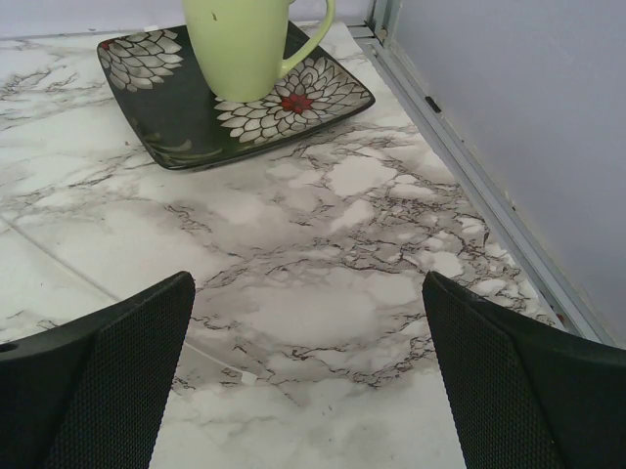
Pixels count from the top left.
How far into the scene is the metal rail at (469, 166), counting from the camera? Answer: That's 34.6 centimeters.
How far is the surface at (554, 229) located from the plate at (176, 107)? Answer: I'd say 33.8 centimeters.
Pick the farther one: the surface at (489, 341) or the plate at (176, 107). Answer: The plate at (176, 107) is the farther one.
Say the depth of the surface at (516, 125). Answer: Around 34.7 centimeters.
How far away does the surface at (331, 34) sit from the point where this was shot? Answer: 44.5 centimeters.
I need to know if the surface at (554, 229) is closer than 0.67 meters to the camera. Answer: yes
